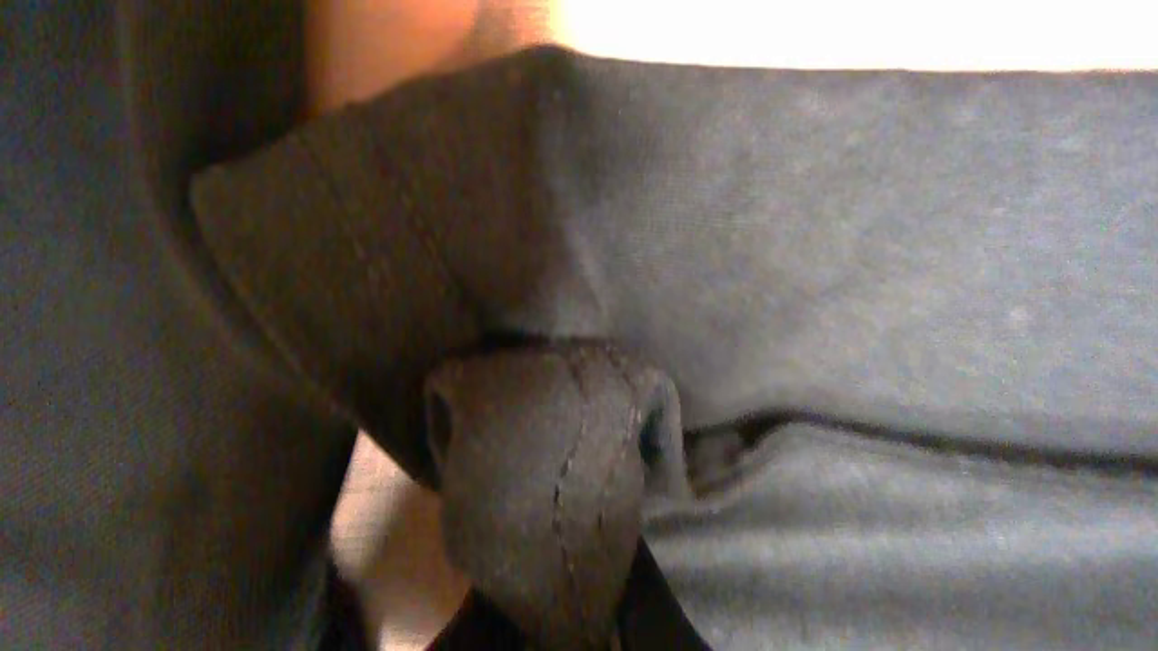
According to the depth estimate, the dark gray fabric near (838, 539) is 11 centimeters from the camera.
